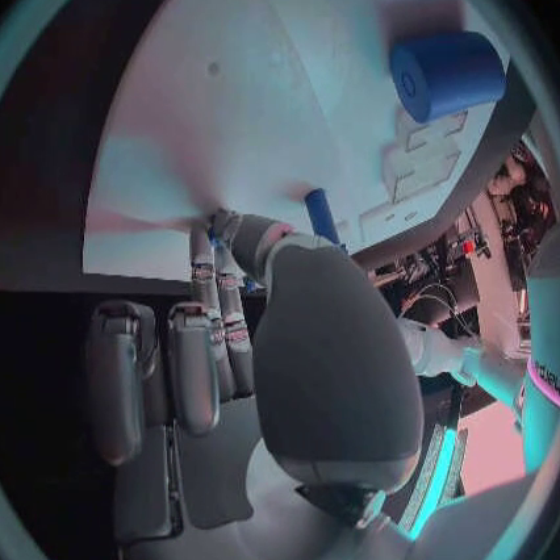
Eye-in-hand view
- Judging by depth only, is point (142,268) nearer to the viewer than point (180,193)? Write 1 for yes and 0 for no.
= 0
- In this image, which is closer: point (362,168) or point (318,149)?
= point (318,149)
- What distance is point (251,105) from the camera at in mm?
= 67
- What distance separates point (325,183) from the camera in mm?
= 134
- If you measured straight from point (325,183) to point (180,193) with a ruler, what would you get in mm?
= 107
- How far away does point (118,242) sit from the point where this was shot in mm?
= 104
